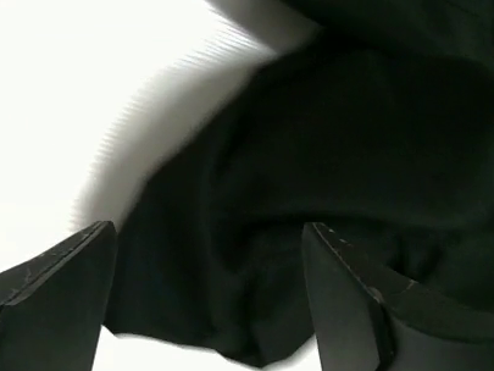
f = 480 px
In three-dimensional space, how far apart are the point at (x=23, y=85) and the fabric at (x=390, y=100)? Approximately 18.0cm
need distance the point at (x=243, y=140) to the point at (x=82, y=119) Approximately 8.0cm
What depth does the camera see the fabric at (x=390, y=100) at? Approximately 25.4cm
Distance of the point at (x=23, y=85) from the lens? Approximately 20.5cm
